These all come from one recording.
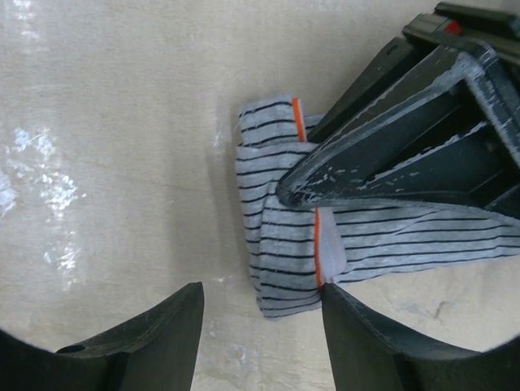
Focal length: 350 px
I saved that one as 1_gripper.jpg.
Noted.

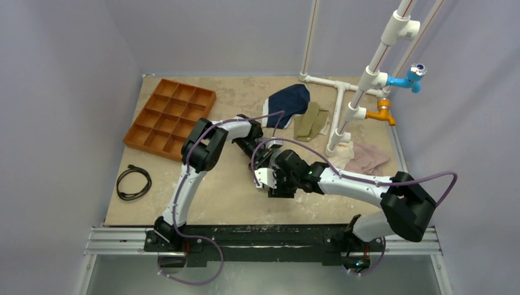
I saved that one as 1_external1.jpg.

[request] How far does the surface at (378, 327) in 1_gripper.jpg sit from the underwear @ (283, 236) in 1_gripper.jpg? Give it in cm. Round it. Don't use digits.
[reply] seven centimetres
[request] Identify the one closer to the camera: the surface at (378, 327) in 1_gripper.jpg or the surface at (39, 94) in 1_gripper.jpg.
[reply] the surface at (378, 327) in 1_gripper.jpg
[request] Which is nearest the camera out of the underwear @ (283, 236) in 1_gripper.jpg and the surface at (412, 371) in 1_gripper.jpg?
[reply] the surface at (412, 371) in 1_gripper.jpg
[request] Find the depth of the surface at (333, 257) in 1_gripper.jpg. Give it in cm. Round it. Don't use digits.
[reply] sixteen centimetres
